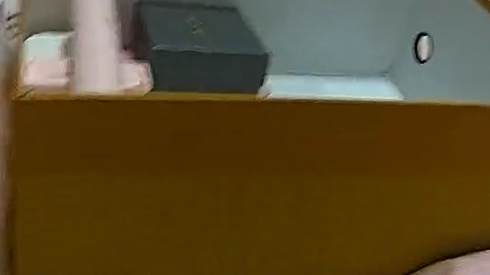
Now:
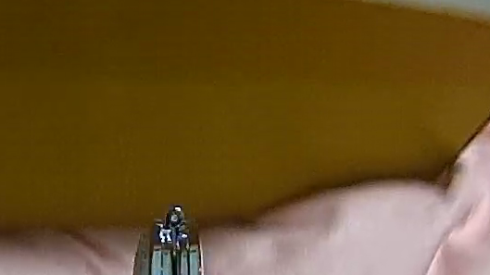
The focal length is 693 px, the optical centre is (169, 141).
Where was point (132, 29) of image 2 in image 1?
[288, 143]
